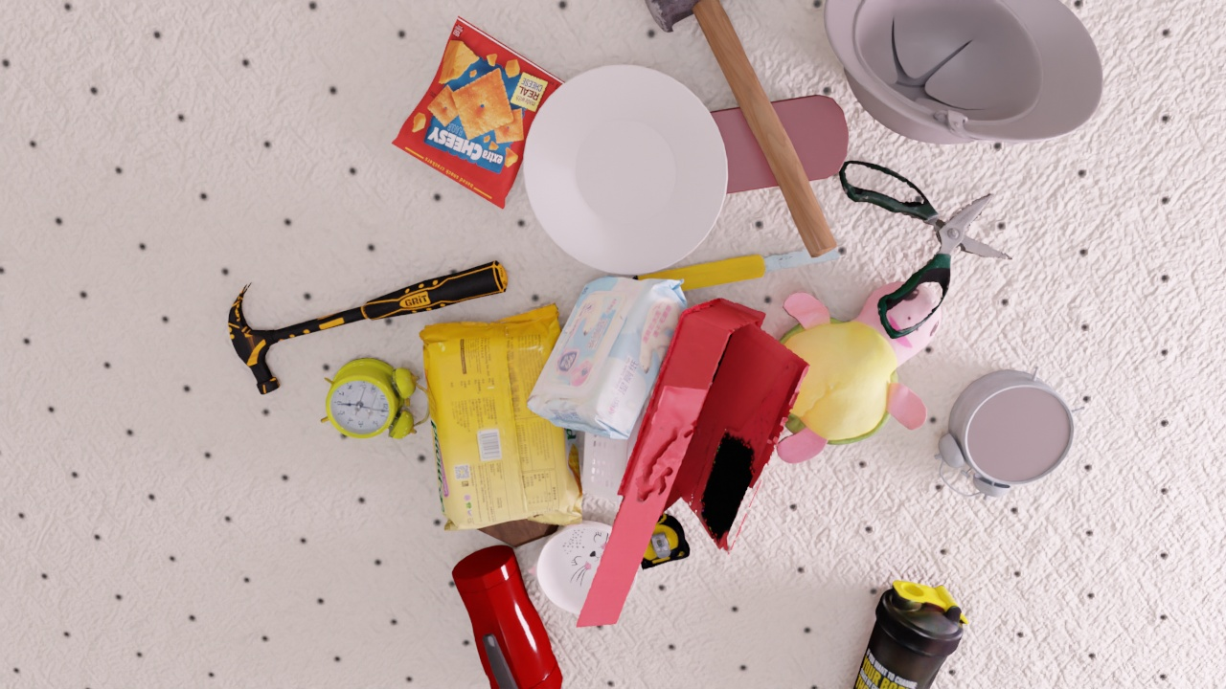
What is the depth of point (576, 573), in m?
0.998
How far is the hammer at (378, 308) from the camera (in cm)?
95.9
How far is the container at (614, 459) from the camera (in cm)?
97.0
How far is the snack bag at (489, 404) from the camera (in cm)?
95.0
